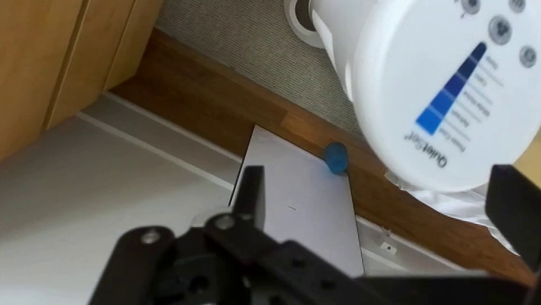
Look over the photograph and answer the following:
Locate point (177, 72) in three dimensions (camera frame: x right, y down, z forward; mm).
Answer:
(-263, -227, 1185)

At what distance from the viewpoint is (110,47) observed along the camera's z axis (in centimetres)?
89.7

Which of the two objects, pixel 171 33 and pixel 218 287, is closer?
pixel 218 287

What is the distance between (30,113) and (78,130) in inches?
11.08

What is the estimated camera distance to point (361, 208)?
1.354m

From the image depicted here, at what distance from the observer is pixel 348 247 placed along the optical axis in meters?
0.992

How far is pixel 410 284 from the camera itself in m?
0.092

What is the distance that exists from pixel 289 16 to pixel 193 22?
0.880 ft

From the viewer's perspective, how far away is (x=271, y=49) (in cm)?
116.9

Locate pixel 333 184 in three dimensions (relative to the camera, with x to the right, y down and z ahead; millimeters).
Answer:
(186, 93, 1210)

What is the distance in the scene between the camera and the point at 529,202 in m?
0.127

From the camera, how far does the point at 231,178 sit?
3.747 feet

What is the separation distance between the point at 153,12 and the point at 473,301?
111.6 cm

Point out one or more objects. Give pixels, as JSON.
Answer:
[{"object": "largest button", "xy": [500, 29]}]

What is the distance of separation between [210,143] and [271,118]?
196mm

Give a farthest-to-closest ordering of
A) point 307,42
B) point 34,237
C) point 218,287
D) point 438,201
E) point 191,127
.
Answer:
point 191,127, point 307,42, point 438,201, point 34,237, point 218,287

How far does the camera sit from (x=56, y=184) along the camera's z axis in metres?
0.811

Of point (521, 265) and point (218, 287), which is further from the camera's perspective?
point (521, 265)
